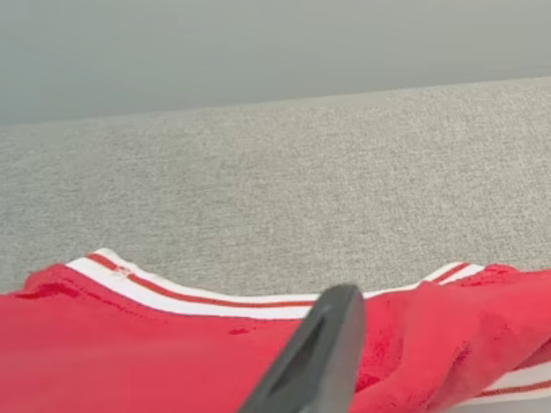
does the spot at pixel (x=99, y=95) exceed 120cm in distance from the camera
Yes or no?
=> no
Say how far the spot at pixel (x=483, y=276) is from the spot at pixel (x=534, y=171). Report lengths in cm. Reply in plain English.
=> About 9.0cm.
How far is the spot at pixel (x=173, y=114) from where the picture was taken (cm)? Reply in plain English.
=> Roughly 40.3cm from the viewpoint.
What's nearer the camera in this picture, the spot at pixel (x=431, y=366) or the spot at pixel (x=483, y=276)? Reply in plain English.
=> That's the spot at pixel (x=431, y=366).
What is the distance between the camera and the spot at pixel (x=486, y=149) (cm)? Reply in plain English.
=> Roughly 33.1cm.
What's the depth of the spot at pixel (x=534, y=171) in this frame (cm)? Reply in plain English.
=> Roughly 30.8cm.
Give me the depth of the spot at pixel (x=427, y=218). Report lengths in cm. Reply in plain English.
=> About 28.6cm.
